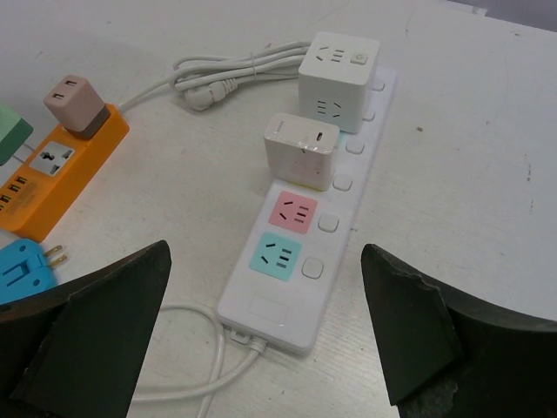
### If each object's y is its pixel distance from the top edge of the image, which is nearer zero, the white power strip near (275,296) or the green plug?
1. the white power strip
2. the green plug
2

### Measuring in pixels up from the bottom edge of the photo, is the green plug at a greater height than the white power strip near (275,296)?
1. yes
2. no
1

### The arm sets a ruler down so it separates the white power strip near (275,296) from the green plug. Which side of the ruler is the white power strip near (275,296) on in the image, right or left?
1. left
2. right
2

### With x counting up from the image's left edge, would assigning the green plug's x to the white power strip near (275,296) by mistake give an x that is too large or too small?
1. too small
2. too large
1

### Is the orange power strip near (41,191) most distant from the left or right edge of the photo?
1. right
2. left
1

